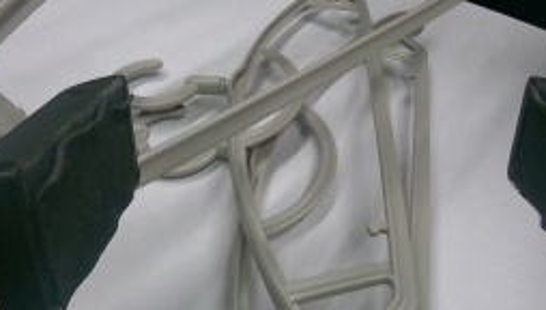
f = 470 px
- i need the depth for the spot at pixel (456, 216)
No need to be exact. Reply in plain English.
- From where the picture was taken, the spot at pixel (456, 216) is about 28 cm away.
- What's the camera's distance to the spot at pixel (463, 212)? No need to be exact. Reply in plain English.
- The spot at pixel (463, 212) is at a depth of 28 cm.
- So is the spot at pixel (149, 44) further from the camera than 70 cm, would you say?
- no
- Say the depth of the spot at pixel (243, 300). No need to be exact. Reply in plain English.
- From the viewpoint of this photo, the spot at pixel (243, 300) is 22 cm away.
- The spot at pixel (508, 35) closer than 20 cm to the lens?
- no
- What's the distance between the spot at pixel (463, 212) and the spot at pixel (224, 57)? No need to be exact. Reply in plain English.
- Between the spot at pixel (463, 212) and the spot at pixel (224, 57), the distance is 22 cm.
